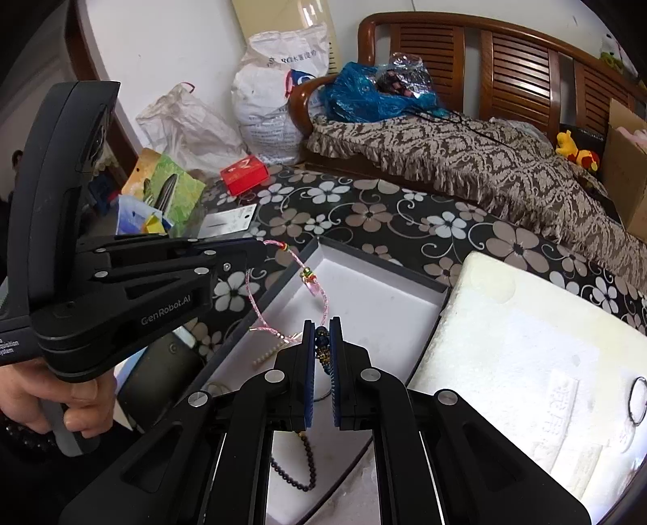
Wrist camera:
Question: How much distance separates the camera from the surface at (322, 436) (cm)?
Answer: 19.3 centimetres.

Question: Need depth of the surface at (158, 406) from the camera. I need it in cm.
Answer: 22.4 centimetres.

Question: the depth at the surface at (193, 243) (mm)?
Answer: 141 millimetres.

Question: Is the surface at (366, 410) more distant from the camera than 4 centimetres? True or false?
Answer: True.

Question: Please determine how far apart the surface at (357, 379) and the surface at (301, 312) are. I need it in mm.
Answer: 213 millimetres.

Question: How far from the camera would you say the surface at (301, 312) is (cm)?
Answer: 28.6 centimetres.

